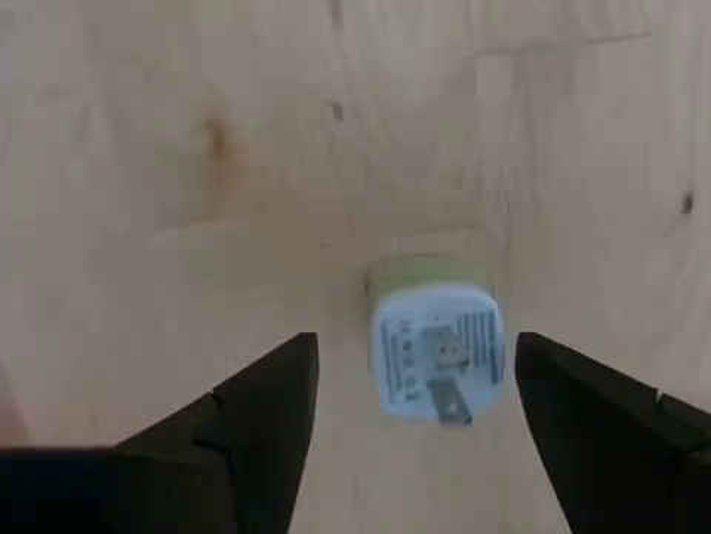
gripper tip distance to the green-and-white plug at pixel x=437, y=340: 0.6 centimetres
